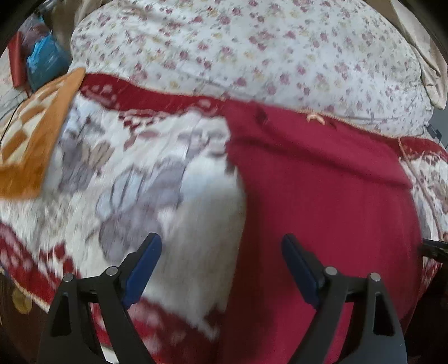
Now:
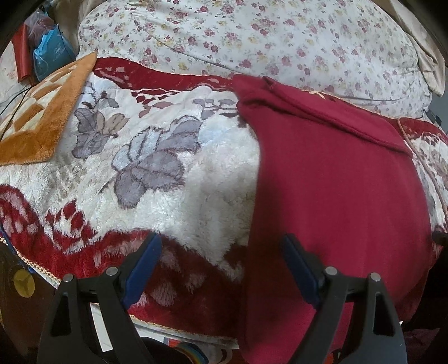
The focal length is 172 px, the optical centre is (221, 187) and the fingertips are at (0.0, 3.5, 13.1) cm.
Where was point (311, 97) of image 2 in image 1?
[307, 126]
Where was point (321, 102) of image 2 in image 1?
[317, 132]
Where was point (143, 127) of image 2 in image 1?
[126, 166]
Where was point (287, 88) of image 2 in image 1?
[282, 117]
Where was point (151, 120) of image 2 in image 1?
[135, 156]
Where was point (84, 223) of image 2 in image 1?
[75, 270]
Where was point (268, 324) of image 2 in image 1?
out of view
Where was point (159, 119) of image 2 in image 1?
[144, 156]
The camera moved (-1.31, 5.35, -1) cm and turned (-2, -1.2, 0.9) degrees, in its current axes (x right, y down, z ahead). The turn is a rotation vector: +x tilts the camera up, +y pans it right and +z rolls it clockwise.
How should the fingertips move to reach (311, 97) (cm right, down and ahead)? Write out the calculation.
Same point in image 1: (307, 126)
Lens distortion: too large to triangulate
Depth by eye ≈ 23.4 cm
Right of the camera ≈ 15.3 cm
Down from the camera ≈ -15.4 cm
Offset = (right, down, depth) − fingertips = (15.3, -15.4, 23.4) − (0.0, 3.5, 13.1) = (15.3, -18.9, 10.3) cm
If I closed now, would that point be between the fingertips? no
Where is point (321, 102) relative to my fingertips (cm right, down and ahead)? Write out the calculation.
Same point in image 1: (317, 132)
Lens distortion: too large to triangulate
Depth by eye ≈ 23.3 cm
Right of the camera ≈ 17.1 cm
Down from the camera ≈ -14.7 cm
Offset = (right, down, depth) − fingertips = (17.1, -14.7, 23.3) − (0.0, 3.5, 13.1) = (17.1, -18.2, 10.2) cm
If I closed now, would that point be between the fingertips? no
